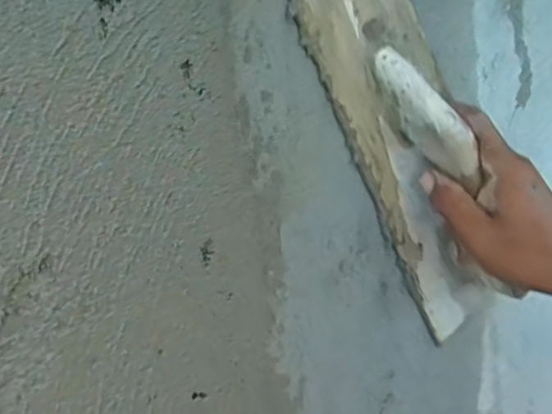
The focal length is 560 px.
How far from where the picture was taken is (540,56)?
0.488 m

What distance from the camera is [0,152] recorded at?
28.7 centimetres

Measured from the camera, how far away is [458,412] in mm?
518

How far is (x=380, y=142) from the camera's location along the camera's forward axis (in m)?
0.406

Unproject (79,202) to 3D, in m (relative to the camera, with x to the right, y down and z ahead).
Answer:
(-0.108, -0.004, 0.314)

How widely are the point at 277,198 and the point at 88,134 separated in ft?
0.431

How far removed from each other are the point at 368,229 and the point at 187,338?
0.152m

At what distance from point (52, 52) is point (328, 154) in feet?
0.623

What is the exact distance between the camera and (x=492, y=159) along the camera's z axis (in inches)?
14.71

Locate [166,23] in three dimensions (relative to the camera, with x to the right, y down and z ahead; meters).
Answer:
(-0.063, -0.107, 0.316)

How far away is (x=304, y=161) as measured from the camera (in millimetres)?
384

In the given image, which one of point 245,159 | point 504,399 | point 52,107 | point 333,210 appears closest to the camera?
point 52,107

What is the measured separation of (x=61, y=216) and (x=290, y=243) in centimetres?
15.3

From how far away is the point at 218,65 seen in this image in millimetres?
338

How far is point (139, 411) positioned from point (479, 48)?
0.367m

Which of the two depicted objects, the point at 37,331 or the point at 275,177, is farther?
the point at 275,177

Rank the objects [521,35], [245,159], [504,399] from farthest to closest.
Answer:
[504,399], [521,35], [245,159]

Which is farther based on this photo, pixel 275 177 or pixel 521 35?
pixel 521 35

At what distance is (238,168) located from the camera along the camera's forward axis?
14.19 inches

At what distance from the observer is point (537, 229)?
36.5 centimetres

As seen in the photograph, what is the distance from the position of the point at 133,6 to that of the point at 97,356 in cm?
20.0

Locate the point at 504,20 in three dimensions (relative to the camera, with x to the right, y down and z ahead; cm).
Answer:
(19.4, -15.9, 46.1)

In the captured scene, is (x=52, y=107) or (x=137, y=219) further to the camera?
(x=137, y=219)
